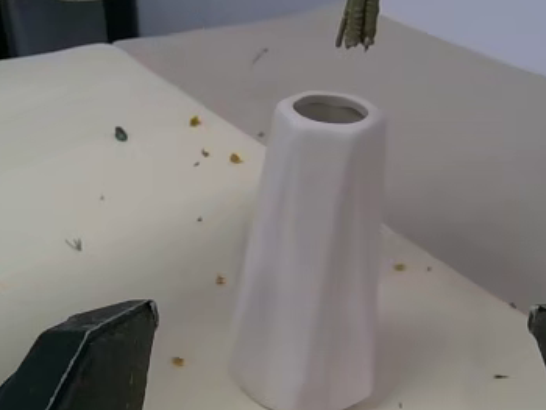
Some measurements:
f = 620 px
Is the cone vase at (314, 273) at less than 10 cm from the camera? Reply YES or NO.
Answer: NO
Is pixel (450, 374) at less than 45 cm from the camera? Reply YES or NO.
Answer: YES
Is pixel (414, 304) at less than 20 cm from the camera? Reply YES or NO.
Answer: NO
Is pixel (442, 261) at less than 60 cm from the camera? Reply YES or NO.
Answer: YES
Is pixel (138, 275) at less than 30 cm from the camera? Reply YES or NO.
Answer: NO
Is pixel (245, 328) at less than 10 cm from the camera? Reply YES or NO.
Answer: NO
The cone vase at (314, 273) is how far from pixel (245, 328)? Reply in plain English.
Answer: approx 5.2 cm
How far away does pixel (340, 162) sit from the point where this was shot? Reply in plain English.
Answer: Roughly 24.1 cm from the viewpoint.
